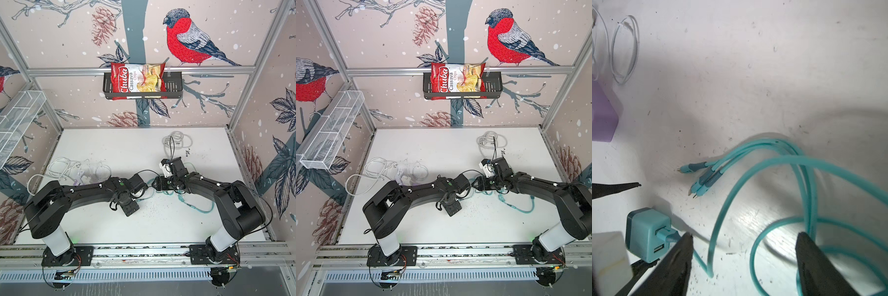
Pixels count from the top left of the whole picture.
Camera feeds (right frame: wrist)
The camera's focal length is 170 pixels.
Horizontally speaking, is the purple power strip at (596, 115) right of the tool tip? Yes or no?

No

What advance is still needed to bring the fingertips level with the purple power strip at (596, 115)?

The purple power strip at (596, 115) is 17.4 cm ahead.

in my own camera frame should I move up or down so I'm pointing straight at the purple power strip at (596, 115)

The answer is up.

